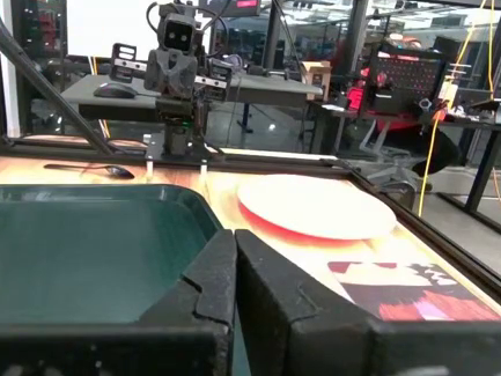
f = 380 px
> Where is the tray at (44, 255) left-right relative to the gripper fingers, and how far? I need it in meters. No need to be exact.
0.19 metres left.
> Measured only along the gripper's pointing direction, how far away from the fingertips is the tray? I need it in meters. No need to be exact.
0.27 metres.
